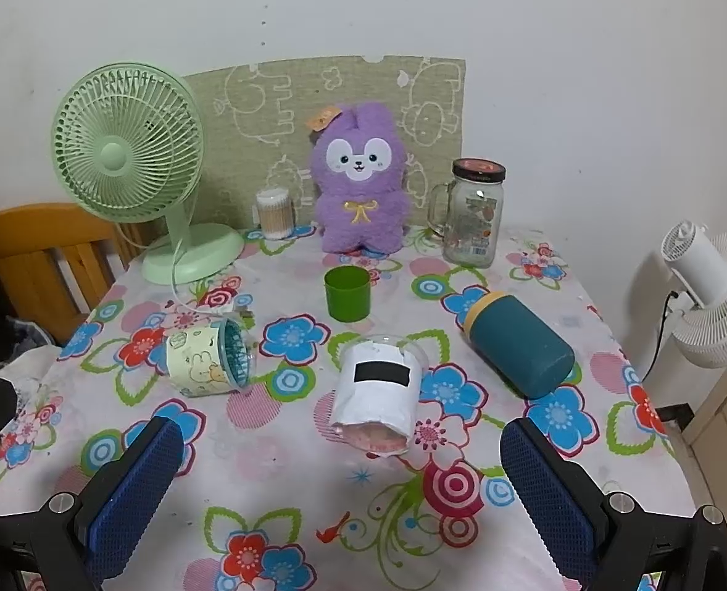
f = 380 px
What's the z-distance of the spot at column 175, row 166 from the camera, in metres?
about 0.397 metres
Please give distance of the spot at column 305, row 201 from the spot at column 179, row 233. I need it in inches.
about 8.6 inches
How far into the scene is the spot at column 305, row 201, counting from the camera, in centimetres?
about 63.0 centimetres
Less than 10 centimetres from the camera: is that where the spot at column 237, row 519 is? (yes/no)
no
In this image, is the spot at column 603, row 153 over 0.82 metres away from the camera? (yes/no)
no
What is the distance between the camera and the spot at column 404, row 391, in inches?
about 10.9 inches
